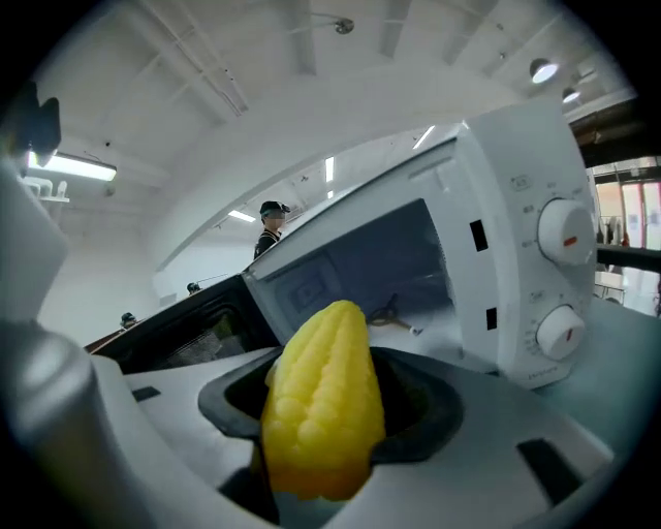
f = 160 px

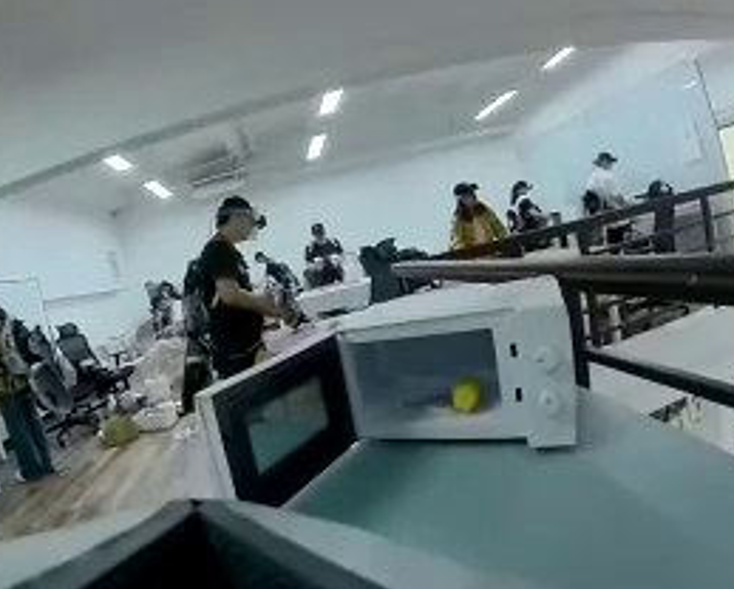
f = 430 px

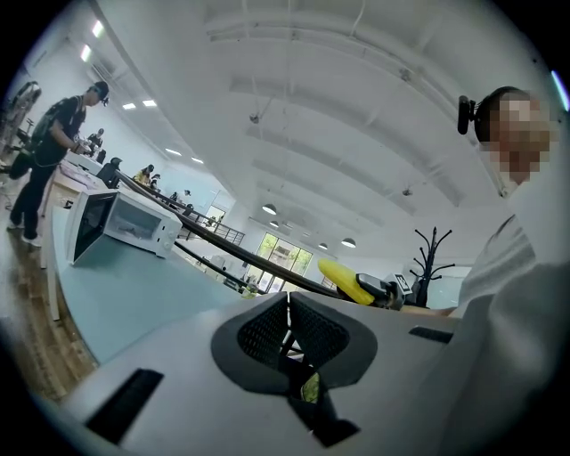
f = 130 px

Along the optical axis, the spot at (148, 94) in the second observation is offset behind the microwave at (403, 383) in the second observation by 1.195 meters.
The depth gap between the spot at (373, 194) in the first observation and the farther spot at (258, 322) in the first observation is 0.133 meters.
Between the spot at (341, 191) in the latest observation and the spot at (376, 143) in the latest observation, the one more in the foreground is the spot at (376, 143) in the latest observation.
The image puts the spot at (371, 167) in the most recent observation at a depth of 2.769 meters.
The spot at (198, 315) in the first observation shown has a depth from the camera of 0.188 meters.
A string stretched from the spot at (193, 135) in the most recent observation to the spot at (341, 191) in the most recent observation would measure 4.136 meters.
